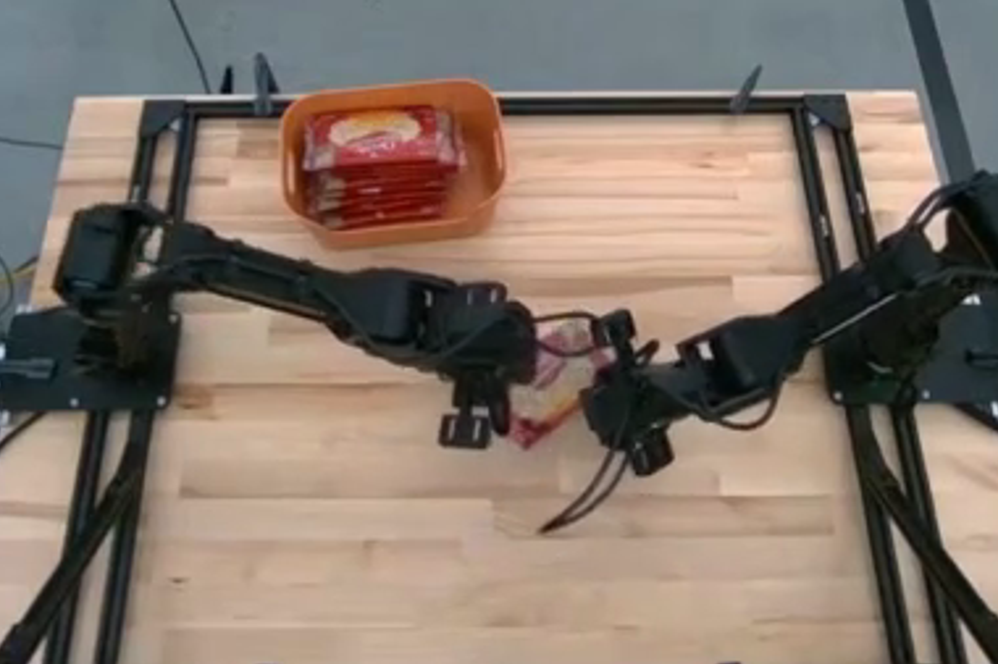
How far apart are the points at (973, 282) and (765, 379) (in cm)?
19.4
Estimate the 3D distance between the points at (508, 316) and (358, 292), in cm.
13.8
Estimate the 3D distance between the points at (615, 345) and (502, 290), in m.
0.138
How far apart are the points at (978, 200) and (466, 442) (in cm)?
51.9
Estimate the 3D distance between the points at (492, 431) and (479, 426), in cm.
1.7
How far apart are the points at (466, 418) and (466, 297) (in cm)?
13.5
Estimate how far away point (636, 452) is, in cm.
91.8
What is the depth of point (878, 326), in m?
0.892
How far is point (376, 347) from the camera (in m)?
0.745
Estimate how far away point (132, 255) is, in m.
0.702
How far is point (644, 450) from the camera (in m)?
0.916
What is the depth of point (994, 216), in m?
0.675
